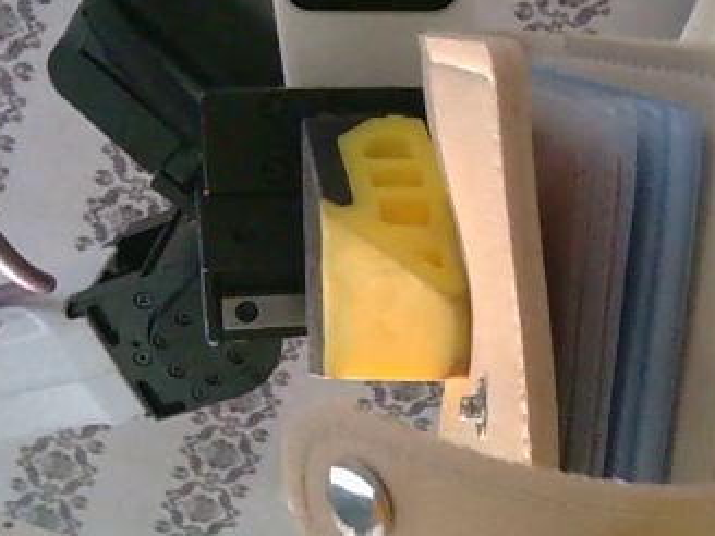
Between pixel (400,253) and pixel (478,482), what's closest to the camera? Pixel (478,482) is in front.
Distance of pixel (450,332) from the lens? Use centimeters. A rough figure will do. 14 centimeters, roughly.
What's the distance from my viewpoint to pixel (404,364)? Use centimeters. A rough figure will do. Maybe 15 centimeters.
